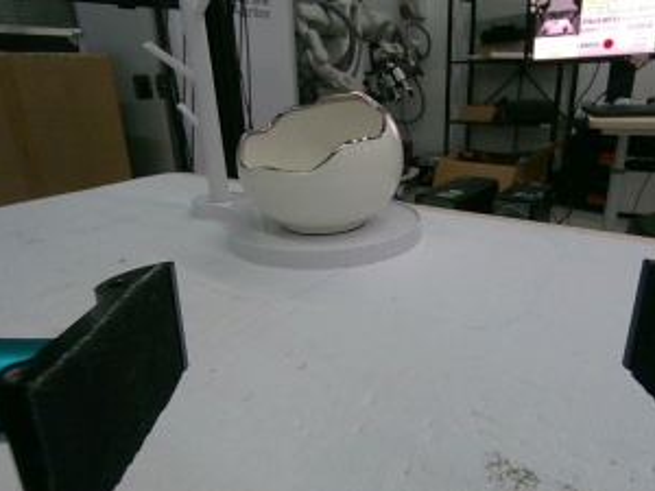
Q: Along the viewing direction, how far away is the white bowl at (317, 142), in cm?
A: Roughly 42.7 centimeters.
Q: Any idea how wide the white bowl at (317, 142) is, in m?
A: That'd be about 0.121 meters.
